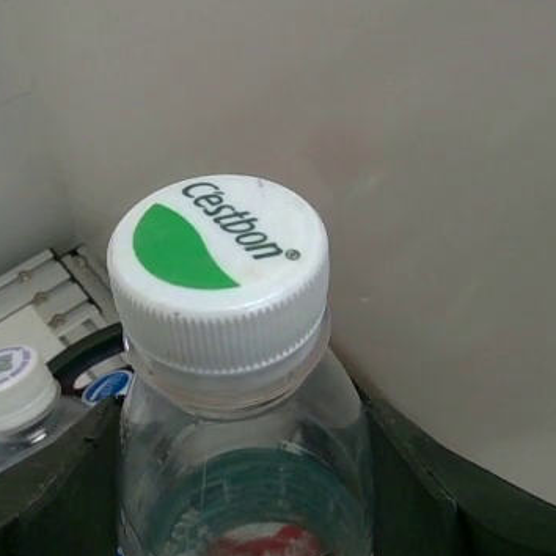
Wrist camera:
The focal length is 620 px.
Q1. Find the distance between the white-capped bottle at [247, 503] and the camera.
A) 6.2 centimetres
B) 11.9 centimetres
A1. B) 11.9 centimetres

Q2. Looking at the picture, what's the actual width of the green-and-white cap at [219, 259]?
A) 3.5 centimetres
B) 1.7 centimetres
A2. A) 3.5 centimetres

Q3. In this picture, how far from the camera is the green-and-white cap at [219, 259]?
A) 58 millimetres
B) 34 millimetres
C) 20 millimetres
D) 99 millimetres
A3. D) 99 millimetres

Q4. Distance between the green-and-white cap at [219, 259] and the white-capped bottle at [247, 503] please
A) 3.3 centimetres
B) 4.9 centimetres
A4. B) 4.9 centimetres

